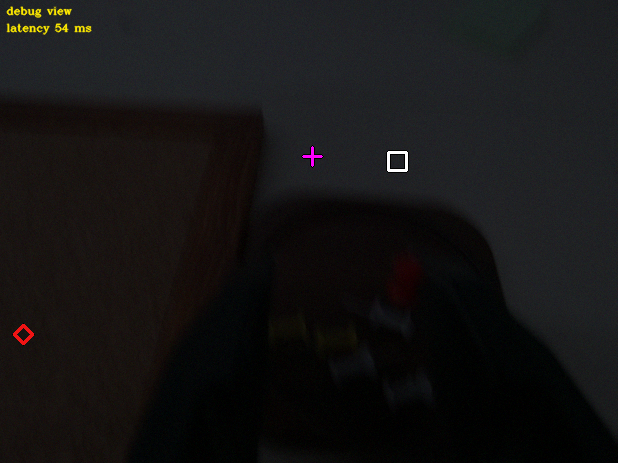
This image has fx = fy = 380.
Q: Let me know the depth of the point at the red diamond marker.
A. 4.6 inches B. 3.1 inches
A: A. 4.6 inches
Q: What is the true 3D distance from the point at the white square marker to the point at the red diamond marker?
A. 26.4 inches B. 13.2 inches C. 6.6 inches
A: C. 6.6 inches
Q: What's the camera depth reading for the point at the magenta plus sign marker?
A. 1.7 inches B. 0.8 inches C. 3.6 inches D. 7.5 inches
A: D. 7.5 inches
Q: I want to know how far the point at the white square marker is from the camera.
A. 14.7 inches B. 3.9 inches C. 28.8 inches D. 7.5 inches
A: D. 7.5 inches
